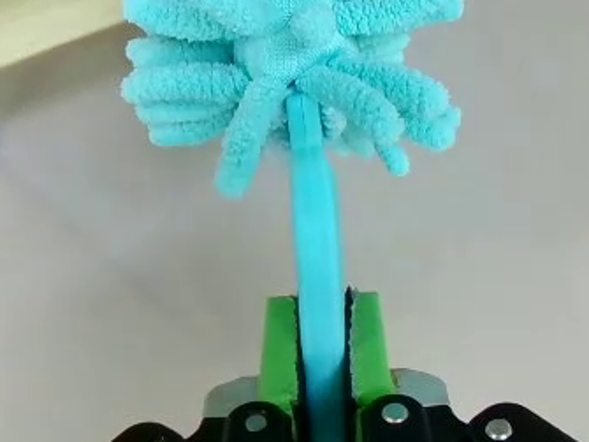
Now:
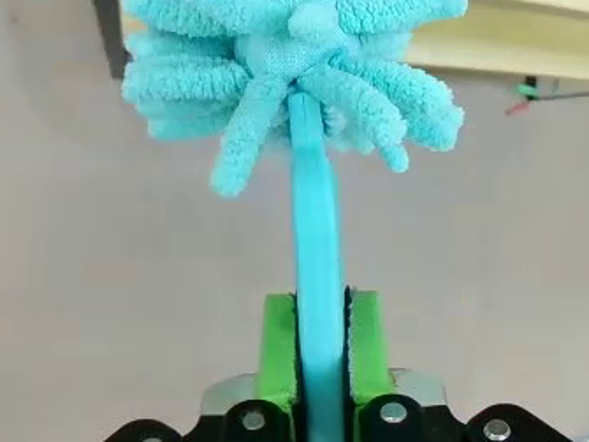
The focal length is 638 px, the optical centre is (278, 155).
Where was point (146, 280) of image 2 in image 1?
[130, 404]
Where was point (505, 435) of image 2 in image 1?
on the gripper
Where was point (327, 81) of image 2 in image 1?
moved
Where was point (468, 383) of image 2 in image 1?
out of view
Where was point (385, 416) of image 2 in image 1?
on the gripper
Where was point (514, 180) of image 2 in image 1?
out of view
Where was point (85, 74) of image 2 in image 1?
out of view
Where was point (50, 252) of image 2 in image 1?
out of view
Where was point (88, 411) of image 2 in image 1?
out of view
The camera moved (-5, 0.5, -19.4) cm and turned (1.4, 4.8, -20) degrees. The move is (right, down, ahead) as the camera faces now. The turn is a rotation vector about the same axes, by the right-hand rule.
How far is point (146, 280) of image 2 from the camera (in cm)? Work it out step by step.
Same point in image 1: (130, 404)
Lens distortion: too large to triangulate
Depth by eye ~ 53.3 cm
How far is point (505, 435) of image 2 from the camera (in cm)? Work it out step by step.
Same point in image 1: it moves with the camera, so can't triangulate
Depth by eye ~ 9.9 cm
